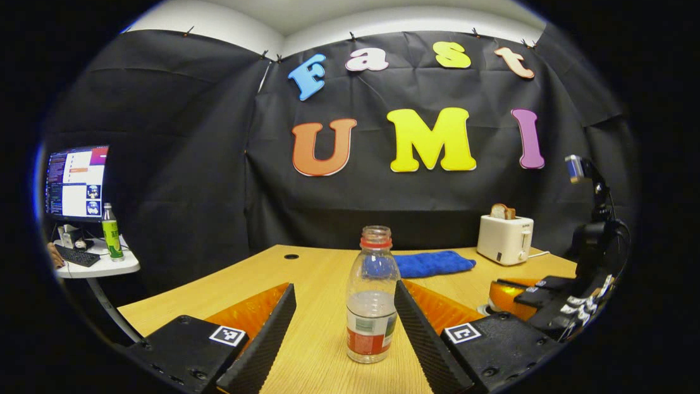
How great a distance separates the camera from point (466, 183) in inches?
26.07

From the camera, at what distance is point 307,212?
0.80 m

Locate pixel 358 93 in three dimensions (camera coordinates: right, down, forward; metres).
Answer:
(0.041, -0.528, 0.797)

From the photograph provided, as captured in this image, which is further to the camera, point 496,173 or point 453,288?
point 496,173

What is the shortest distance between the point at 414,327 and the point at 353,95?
0.93 m

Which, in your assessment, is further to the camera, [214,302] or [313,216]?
[313,216]

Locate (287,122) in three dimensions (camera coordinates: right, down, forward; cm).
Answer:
(-29.6, -40.6, 87.2)

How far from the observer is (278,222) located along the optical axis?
856 mm

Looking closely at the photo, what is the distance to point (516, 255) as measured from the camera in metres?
0.41

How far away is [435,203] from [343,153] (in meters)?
0.41

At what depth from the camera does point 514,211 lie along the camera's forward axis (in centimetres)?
47.4

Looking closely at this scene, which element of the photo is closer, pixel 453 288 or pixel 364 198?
pixel 453 288

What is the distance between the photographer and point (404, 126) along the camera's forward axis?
0.73 meters

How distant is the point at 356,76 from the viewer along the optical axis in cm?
81.1

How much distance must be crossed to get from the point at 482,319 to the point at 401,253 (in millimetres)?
631

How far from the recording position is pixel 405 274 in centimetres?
45.8

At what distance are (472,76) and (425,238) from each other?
0.87 m
